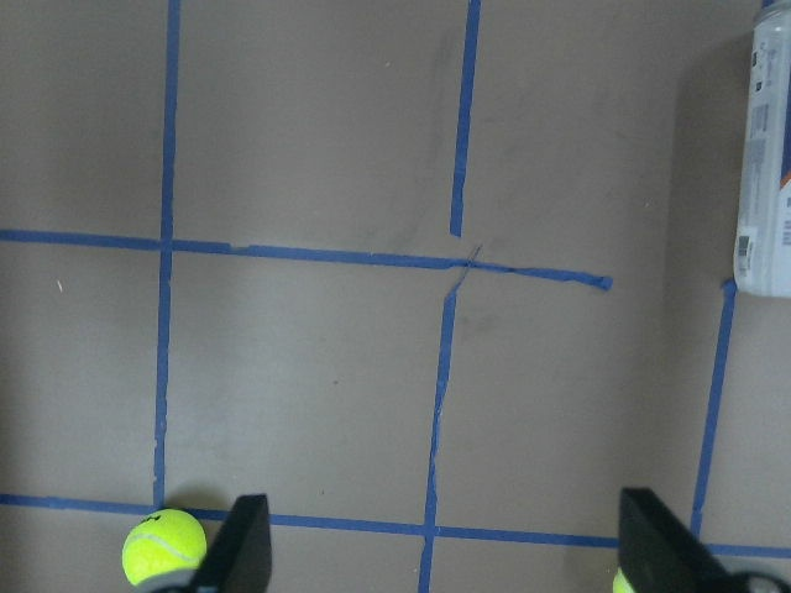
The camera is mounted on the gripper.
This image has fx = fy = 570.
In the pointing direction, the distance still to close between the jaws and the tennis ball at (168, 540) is 29 centimeters.
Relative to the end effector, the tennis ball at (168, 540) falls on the left.
